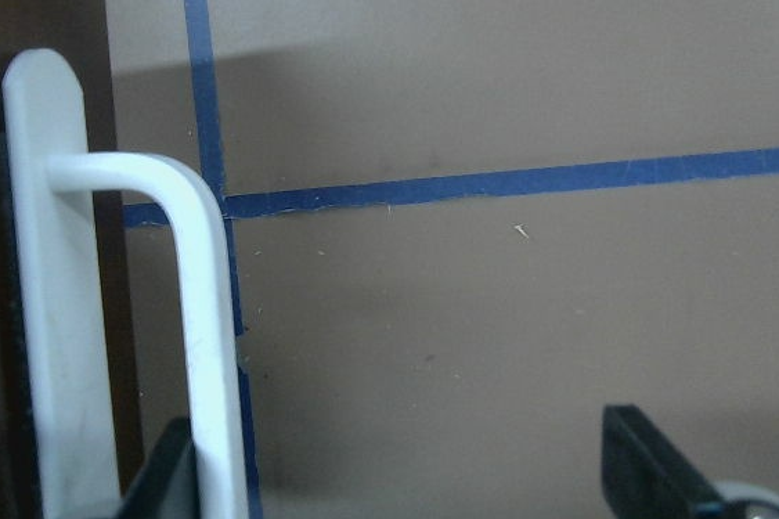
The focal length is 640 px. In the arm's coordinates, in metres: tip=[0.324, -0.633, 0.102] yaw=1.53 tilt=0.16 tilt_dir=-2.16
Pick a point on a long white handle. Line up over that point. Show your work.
Long white handle: at (54, 175)
Where the gripper would land: (418, 329)
Offset right in the image ≈ -0.068 m
Offset up in the image ≈ 0.063 m
Image right, in the arm's axes = (cos(yaw), sin(yaw)) = (cos(1.53), sin(1.53)) = (0.041, 0.999)
Image up, in the arm's axes = (-sin(yaw), cos(yaw)) = (-0.999, 0.041)
Move = offset right × image right + offset up × image up = -0.068 × (0.041, 0.999) + 0.063 × (-0.999, 0.041) = (-0.066, -0.065) m
Goal = tip + move = (0.324, -0.633) + (-0.066, -0.065) = (0.258, -0.698) m
Distance to move = √((-0.066)² + (-0.065)²) = 0.093 m
Already lined up (within 0.02 m)? 0.093 ≥ 0.02, so no
